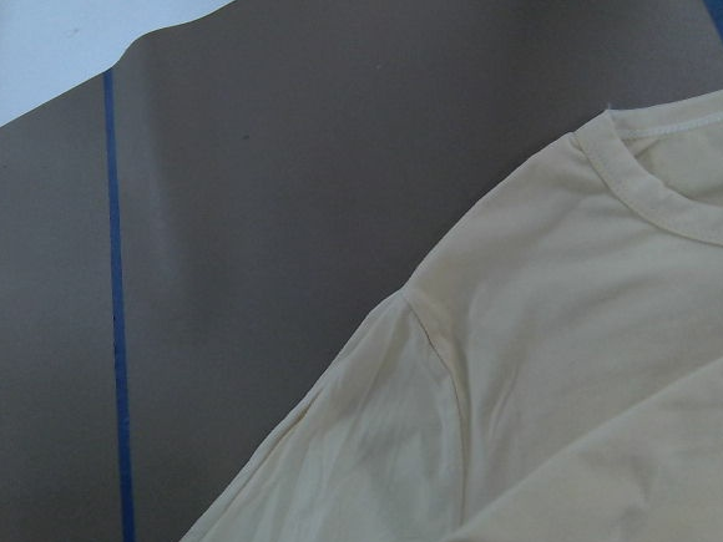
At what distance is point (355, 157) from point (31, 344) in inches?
11.24

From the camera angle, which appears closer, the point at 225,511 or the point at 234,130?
the point at 225,511

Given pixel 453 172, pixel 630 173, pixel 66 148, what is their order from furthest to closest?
pixel 66 148
pixel 453 172
pixel 630 173

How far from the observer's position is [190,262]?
1.272 feet

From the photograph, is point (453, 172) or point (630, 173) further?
point (453, 172)

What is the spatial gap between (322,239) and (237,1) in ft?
0.684

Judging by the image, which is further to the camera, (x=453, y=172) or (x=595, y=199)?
(x=453, y=172)

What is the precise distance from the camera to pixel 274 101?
1.282 feet

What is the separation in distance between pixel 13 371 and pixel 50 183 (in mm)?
152

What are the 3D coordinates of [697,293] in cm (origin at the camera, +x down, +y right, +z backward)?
(1.0, 15.2, -26.4)

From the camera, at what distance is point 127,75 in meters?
0.457

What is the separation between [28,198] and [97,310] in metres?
0.138

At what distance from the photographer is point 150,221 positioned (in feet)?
1.348

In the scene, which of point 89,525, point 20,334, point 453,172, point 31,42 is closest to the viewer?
point 453,172

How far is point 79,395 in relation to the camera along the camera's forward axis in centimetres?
39.9

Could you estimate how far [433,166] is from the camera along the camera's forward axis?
333mm

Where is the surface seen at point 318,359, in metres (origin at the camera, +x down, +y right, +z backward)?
(0.051, -0.025, -0.333)

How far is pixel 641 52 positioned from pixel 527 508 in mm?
233

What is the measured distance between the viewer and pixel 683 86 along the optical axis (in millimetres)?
288

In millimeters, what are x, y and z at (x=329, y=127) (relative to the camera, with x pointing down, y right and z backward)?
(-91, -20, -368)

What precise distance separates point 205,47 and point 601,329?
13.34 inches

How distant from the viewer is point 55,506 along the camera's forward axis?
1.261ft

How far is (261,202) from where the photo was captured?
37.6 centimetres
